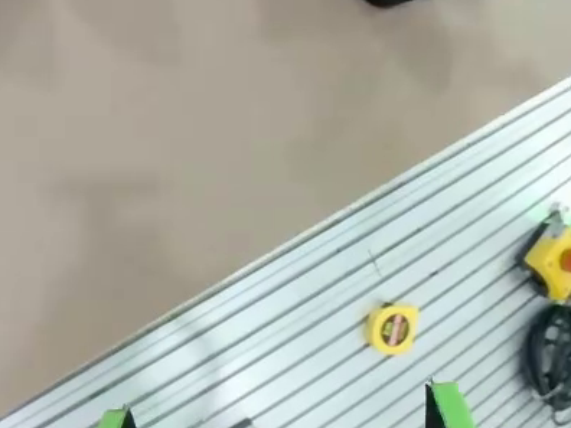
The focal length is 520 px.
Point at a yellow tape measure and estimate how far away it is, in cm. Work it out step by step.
Position in the image: (392, 327)
Opposite edges: (387, 355), (394, 302)
Size in pixels = sqrt((394 - 387)**2 + (355 - 302)**2) = 53 px
Actual size ~ 6.3 cm
Distance from the camera = focal length * actual size / size in pixels = 520 * 6.3 / 53 = 61.8 cm
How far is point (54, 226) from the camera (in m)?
0.366
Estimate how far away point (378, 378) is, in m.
0.631
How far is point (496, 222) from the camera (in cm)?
65.6
